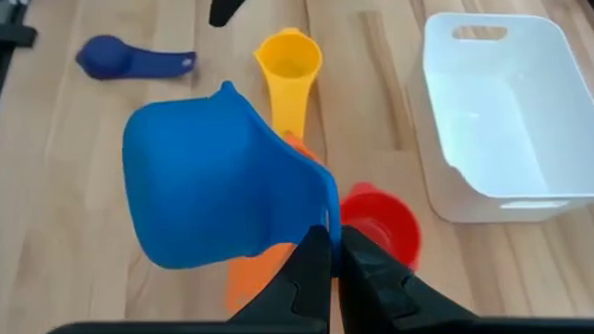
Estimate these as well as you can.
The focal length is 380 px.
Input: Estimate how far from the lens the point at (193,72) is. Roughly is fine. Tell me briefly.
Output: Approximately 42 cm.
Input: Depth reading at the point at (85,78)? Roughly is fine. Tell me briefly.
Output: 41 cm from the camera.
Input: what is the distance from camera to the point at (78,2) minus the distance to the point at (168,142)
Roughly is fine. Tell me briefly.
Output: Close to 32 cm.
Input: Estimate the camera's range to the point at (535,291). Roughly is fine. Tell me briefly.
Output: 33 cm from the camera.
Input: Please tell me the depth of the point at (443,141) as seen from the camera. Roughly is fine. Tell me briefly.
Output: I'd say 33 cm.
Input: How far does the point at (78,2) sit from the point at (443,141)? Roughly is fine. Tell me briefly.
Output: roughly 44 cm
